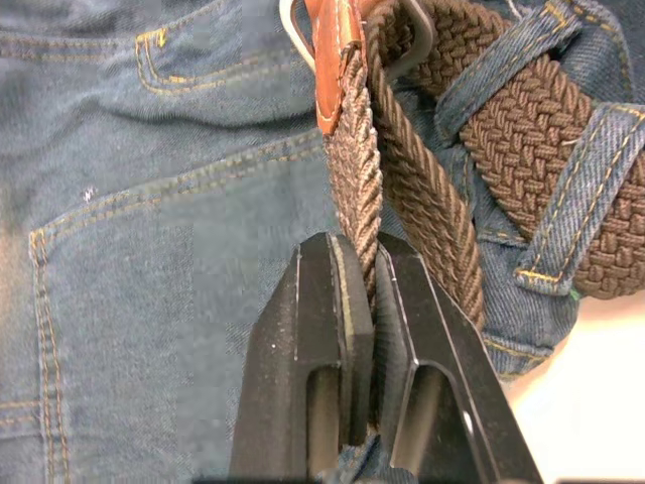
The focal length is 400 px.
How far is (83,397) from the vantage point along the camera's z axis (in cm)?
17.3

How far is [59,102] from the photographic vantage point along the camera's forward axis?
8.27 inches

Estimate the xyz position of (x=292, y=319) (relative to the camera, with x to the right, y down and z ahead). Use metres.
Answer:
(-0.004, 0.013, 0.064)

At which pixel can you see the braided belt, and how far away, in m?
(524, 130), 0.112 m

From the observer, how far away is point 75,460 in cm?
16.9

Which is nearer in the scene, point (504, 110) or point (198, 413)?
point (504, 110)

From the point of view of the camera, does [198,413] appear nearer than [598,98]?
No

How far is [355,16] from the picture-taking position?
0.292 ft

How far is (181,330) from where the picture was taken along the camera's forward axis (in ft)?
0.545

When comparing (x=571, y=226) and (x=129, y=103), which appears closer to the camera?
(x=571, y=226)

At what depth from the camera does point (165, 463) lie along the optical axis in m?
0.157

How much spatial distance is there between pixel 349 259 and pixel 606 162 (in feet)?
0.253

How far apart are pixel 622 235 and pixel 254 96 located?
140mm

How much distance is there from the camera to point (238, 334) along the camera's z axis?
15.9cm

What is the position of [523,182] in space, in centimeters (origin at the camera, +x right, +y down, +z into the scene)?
(5.9, -1.6, 11.3)

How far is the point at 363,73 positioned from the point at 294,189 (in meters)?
0.079

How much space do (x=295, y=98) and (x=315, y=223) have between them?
53 mm

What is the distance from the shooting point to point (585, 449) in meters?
0.126
